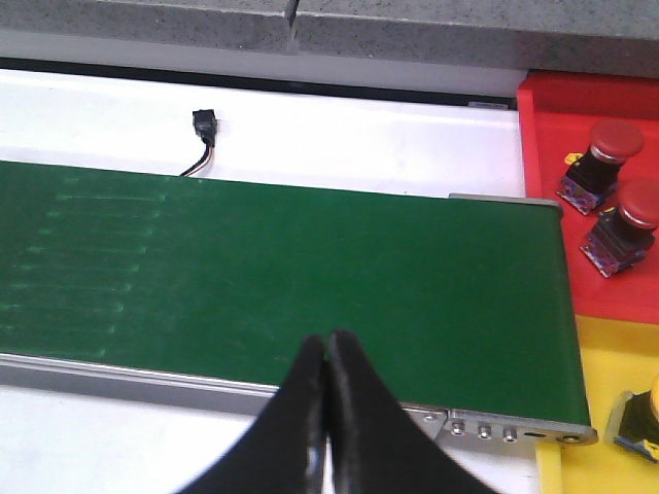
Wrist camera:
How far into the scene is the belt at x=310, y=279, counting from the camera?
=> 331 millimetres.
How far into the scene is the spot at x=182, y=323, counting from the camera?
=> 316 millimetres.
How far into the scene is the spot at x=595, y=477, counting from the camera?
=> 320 millimetres.
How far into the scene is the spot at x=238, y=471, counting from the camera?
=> 65 millimetres.
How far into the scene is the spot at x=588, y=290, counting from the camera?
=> 392 millimetres.
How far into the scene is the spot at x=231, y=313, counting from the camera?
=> 319 millimetres.
